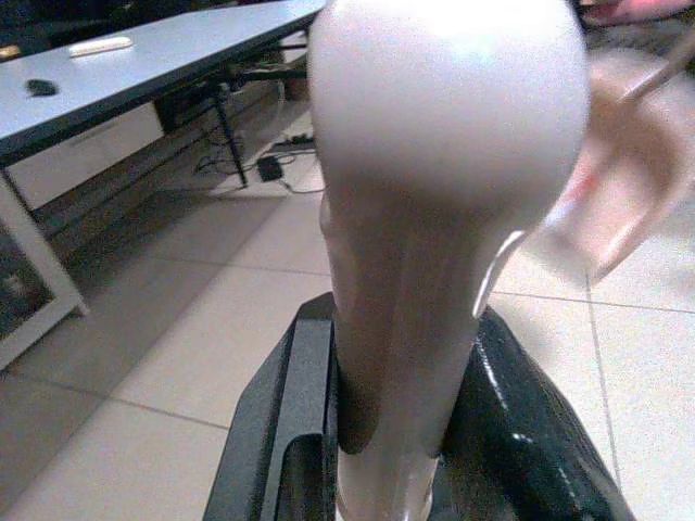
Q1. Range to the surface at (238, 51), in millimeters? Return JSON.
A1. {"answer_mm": 786}

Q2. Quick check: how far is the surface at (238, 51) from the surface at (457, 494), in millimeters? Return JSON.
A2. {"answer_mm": 858}

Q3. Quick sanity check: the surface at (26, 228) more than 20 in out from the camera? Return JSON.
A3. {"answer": true}

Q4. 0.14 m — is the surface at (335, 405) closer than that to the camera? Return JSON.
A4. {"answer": true}

